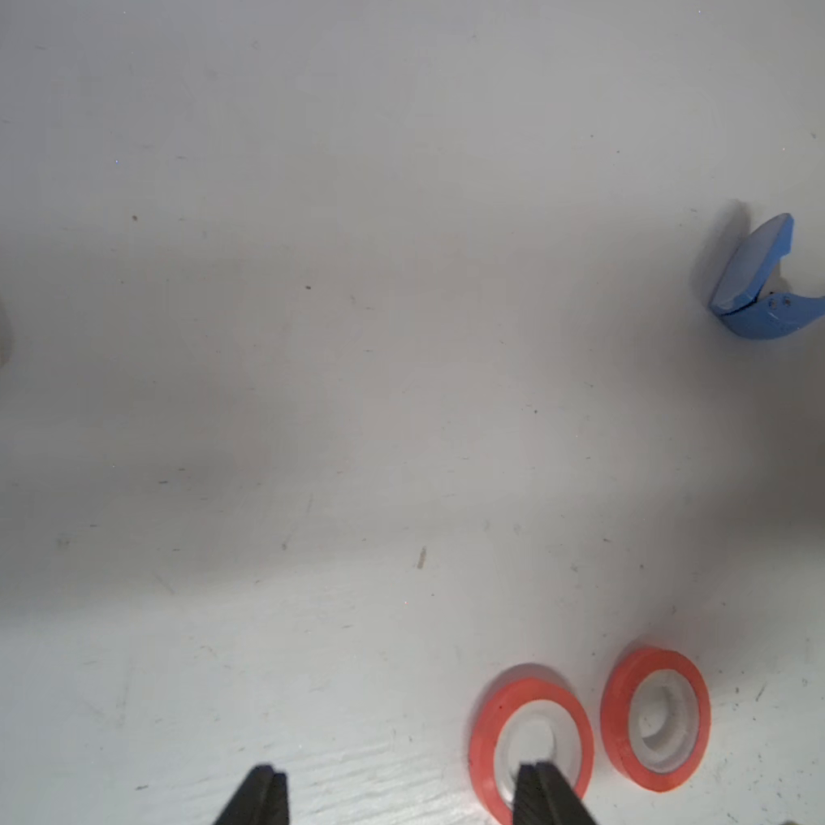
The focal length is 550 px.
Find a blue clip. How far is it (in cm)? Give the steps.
Location: (758, 314)
Endpoints: (741, 245), (788, 334)
Size in the image = √((788 - 741)² + (334 - 245)²) = 101 px
Actual size ≈ 4.8 cm
Distance from the camera = focal length × actual size / size in the image = 550 × 4.8 / 101 = 26.1 cm
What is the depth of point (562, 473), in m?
0.232
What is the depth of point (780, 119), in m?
0.307
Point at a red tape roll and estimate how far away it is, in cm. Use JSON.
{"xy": [655, 754], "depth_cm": 23.2}
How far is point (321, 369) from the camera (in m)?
0.197
